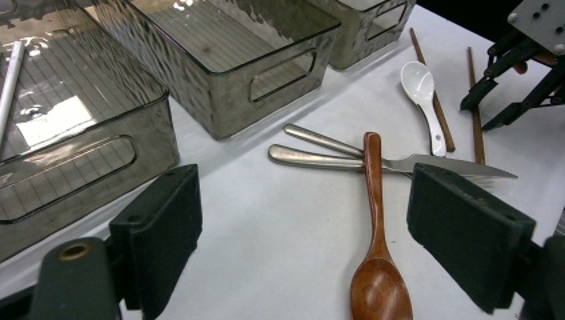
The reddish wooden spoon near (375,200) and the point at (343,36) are 199mm apart.
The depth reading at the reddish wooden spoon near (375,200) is 234mm.
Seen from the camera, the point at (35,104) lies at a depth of 268mm.
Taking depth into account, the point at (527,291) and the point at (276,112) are 261mm apart.
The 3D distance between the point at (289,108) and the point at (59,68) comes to 246mm.
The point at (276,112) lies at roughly 303mm from the camera.
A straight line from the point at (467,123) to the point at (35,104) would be 451mm long.
